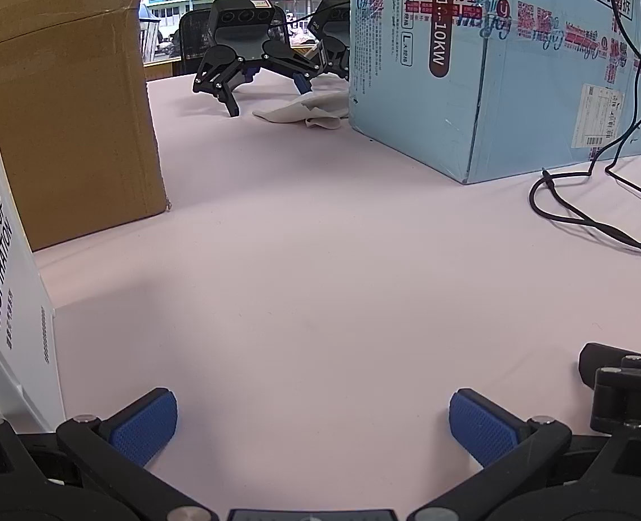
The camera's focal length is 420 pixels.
Prompt: How far into the scene is the point at (598, 225), counting from the camera?
a) 0.440 metres b) 0.259 metres c) 0.746 metres
Response: b

Prompt: Is the gap between the camera and the point at (404, 358) smaller than 0.1 metres?
a) Yes b) No
Response: b

Prompt: Estimate the real-world distance between the point at (598, 225) and the point at (404, 358).
a) 0.347 metres b) 0.202 metres c) 0.118 metres
Response: b

Prompt: Give me the direct distance from the point at (555, 73) to the point at (272, 285).
a) 0.316 metres b) 0.524 metres c) 0.190 metres
Response: a

Prompt: Checking: how far is the point at (487, 209) from the point at (495, 144)?
a) 0.066 metres b) 0.114 metres
Response: a

Prompt: Looking at this photo, is the point at (554, 243) or the point at (495, 144) farther from where the picture was taken?
a) the point at (495, 144) b) the point at (554, 243)
Response: a

